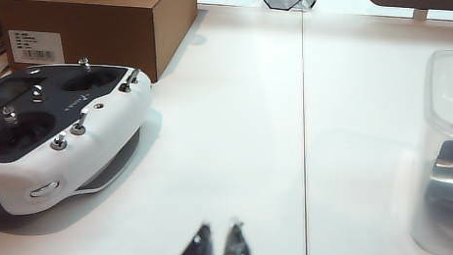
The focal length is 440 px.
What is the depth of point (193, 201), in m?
0.34
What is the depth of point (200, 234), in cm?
31.5
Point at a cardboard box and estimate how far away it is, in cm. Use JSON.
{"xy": [137, 30], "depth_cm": 47.8}
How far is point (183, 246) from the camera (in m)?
0.30
